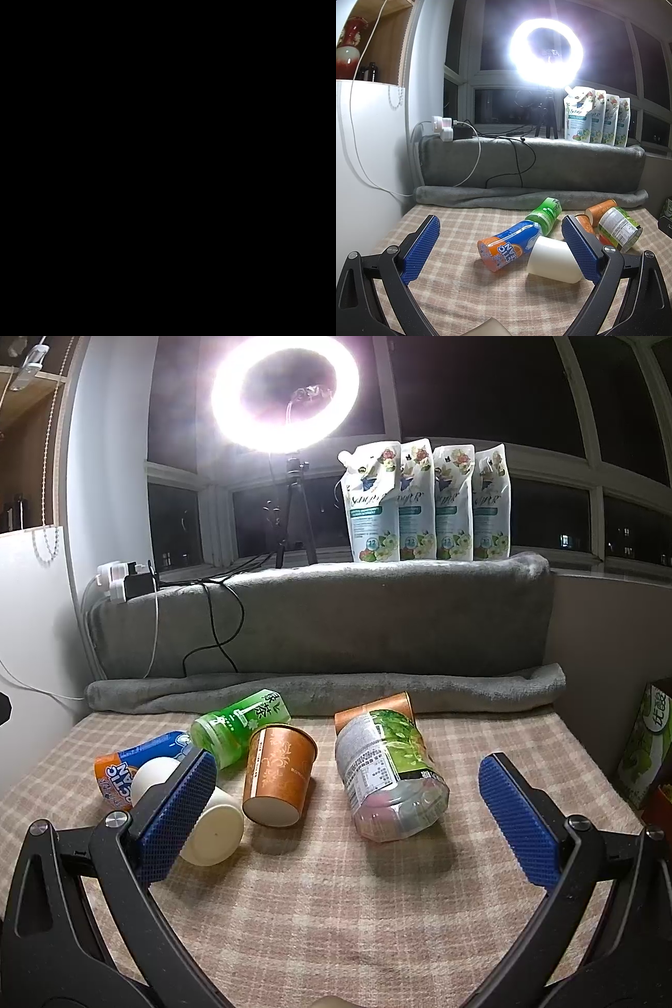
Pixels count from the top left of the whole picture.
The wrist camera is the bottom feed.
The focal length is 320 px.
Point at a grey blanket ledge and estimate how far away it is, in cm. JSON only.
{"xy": [343, 615], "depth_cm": 43.7}
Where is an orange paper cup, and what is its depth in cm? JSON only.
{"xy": [279, 776], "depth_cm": 25.7}
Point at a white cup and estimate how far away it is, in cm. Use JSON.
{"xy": [212, 832], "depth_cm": 20.6}
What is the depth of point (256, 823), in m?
0.265
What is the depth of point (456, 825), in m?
0.245
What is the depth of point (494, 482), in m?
0.457
